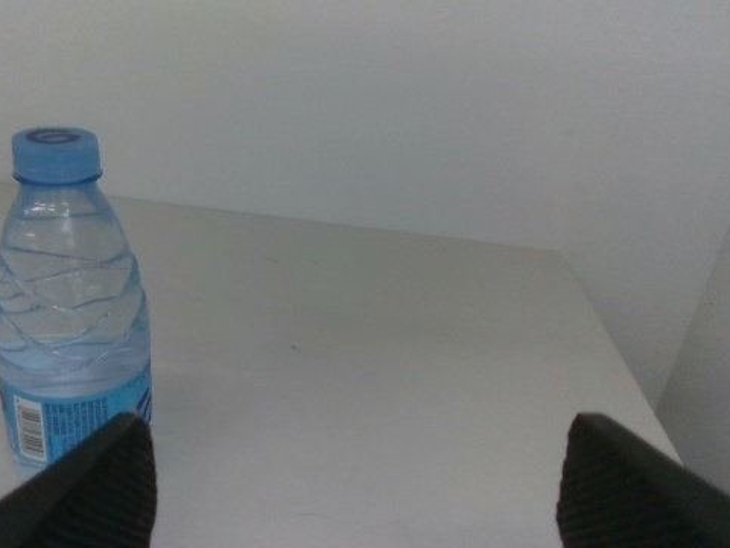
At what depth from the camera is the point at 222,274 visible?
521 mm

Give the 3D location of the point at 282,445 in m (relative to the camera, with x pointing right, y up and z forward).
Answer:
(-0.045, -0.092, 0.369)

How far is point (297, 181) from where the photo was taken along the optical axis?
637 millimetres

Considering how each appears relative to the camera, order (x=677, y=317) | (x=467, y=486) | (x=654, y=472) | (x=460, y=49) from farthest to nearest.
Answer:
(x=677, y=317), (x=460, y=49), (x=467, y=486), (x=654, y=472)

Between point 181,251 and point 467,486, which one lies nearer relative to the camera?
point 467,486

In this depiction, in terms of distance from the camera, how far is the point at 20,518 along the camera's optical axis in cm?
7.8

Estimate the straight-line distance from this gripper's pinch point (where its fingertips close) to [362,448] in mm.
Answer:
266

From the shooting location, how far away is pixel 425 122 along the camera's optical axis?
61.0 cm

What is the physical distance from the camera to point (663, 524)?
8.9cm

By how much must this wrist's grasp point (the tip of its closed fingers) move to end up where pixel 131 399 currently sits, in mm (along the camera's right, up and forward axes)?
(-104, -25, 183)

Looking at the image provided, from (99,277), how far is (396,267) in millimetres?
336

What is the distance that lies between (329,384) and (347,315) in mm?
85

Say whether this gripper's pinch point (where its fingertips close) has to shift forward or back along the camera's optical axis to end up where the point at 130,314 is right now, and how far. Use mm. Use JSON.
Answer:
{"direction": "forward", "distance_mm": 173}

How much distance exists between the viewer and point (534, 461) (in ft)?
1.28

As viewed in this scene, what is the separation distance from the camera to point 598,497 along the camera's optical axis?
0.11 metres

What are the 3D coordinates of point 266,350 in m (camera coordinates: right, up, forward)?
(-0.064, -0.050, 0.443)

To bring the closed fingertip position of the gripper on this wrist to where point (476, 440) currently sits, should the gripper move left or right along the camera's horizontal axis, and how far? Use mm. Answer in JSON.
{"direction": "right", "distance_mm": 64}

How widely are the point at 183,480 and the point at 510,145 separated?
1.368ft

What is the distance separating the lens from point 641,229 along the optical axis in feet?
2.14

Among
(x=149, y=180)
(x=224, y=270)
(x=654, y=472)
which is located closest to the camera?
(x=654, y=472)

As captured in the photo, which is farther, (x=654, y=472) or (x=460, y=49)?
(x=460, y=49)

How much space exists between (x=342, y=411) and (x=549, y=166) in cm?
33.7

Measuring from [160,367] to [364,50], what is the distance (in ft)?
1.06

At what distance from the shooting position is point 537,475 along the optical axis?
1.247ft

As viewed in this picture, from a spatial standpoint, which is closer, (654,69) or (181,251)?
(181,251)

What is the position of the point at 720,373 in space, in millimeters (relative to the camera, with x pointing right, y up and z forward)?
(317, -89, 638)
